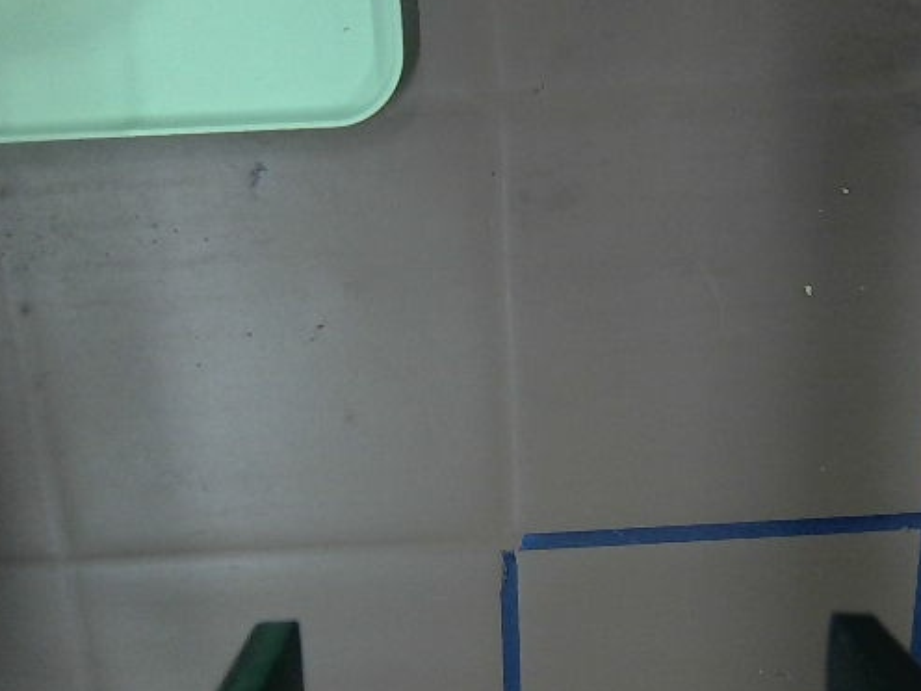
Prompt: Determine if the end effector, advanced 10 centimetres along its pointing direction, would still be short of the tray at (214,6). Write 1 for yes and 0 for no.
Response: 1

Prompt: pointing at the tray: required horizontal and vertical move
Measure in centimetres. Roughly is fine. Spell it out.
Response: left: fourteen centimetres; up: eighteen centimetres

